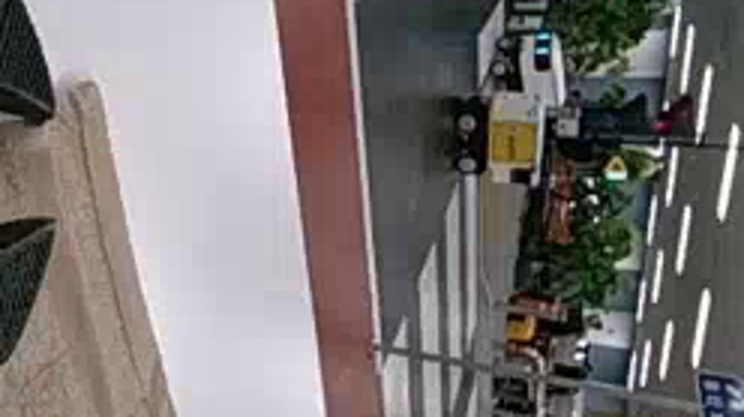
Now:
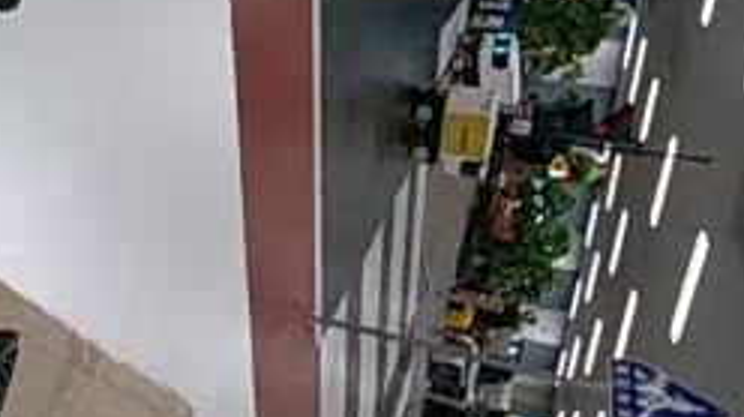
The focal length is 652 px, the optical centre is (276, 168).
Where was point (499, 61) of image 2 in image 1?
[541, 63]
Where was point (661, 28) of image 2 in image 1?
[709, 14]
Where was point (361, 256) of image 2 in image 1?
[416, 278]
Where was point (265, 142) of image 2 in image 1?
[310, 172]
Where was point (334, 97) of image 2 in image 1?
[376, 118]
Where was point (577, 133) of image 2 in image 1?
[629, 130]
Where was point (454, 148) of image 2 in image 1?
[502, 156]
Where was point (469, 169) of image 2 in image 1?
[520, 177]
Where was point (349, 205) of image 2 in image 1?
[400, 226]
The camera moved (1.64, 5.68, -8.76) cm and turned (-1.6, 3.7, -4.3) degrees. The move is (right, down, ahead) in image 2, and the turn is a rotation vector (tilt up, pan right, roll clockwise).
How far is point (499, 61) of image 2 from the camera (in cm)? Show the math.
Same point in image 1: (541, 63)
Lens distortion: small
Without the rotation = (541, 63) rotated by (1.6, -3.7, 4.3) degrees = (502, 65)
Disparity in y = 65 - 61 = 4 px, too small to triangulate
Depth by eye ~ 716.2 cm
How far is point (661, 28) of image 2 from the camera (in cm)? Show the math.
Same point in image 1: (709, 14)
Lens distortion: small
Without the rotation = (709, 14) rotated by (1.6, -3.7, 4.3) degrees = (664, 32)
Disparity in y = 32 - 28 = 4 px, too small to triangulate
Depth by eye ~ 1006.9 cm
